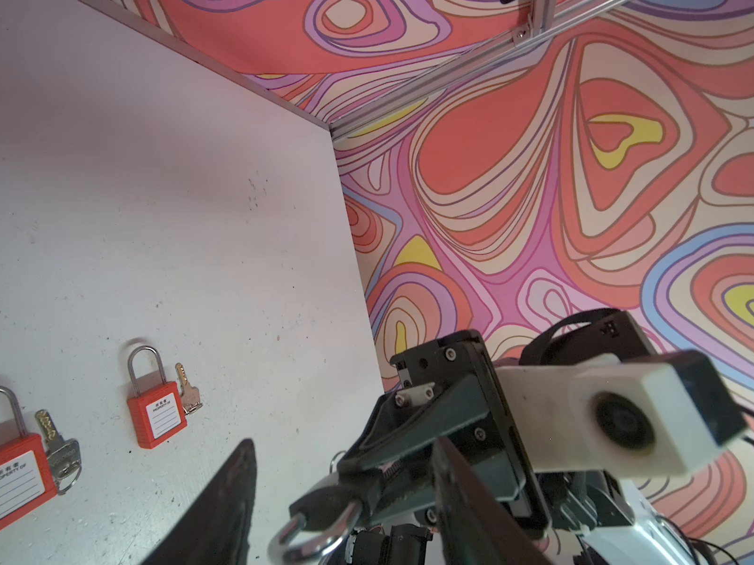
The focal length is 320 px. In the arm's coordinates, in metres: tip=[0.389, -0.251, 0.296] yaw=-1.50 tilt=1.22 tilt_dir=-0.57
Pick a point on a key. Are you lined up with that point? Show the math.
Key: pixel (57, 450)
Where the gripper would land if it went straight down: (5, 436)
Gap right in the picture: about 0.032 m
Gap up in the picture: about -0.011 m
Picture right, in the arm's axes = (cos(yaw), sin(yaw)) = (cos(-1.50), sin(-1.50)) = (0.071, -0.997)
Picture up, in the arm's axes = (-sin(yaw), cos(yaw)) = (0.997, 0.071)
Move = gap right * picture right + gap up * picture up = 0.032 * (0.071, -0.997) + (-0.011) * (0.997, 0.071) = (-0.009, -0.033) m
Goal = tip + move = (0.389, -0.251) + (-0.009, -0.033) = (0.380, -0.284) m
Distance to move = sqrt((-0.009)^2 + (-0.033)^2) = 0.034 m
Lined up (within 0.02 m)? 0.034 >= 0.02, so no
